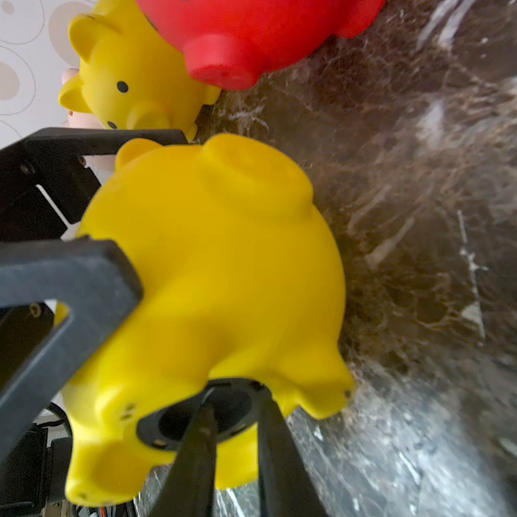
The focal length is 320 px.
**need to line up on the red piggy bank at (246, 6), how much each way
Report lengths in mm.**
right: 2 and up: 103

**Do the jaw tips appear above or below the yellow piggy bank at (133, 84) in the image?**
below

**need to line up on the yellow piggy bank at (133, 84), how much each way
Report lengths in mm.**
left: 72 and up: 73

